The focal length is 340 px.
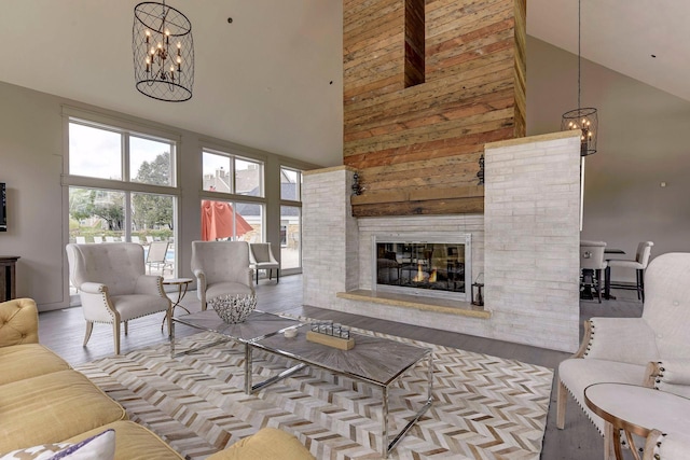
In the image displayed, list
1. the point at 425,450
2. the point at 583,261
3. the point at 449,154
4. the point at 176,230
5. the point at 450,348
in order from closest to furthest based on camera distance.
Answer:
the point at 425,450
the point at 450,348
the point at 449,154
the point at 583,261
the point at 176,230

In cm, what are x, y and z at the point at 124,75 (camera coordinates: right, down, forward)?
(-319, -223, 486)

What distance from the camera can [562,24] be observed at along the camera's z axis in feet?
19.4

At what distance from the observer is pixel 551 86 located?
7.24 m

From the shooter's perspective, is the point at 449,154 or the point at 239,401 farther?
the point at 449,154

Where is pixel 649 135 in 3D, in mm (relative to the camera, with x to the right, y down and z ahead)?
(5944, -1852, 6559)

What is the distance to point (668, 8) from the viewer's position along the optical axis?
163 inches

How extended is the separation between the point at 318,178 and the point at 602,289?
571 centimetres

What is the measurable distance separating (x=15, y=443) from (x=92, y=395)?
338 mm

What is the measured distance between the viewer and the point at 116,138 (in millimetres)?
5594

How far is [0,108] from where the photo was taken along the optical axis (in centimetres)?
435

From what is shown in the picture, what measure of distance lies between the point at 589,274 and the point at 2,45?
8575 mm

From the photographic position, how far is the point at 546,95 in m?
7.34

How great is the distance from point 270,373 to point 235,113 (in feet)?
17.0

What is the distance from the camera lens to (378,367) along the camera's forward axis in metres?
1.88

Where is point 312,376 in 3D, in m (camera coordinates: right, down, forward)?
(-0.25, 1.14, 2.60)

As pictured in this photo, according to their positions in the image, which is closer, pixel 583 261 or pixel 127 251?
pixel 127 251

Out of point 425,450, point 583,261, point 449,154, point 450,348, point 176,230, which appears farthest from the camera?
point 176,230

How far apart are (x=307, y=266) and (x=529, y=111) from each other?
6226mm

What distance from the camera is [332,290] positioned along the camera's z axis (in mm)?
4773

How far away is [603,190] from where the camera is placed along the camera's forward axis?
6.96 meters

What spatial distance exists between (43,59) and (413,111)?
15.6 ft

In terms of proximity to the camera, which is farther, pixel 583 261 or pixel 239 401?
pixel 583 261
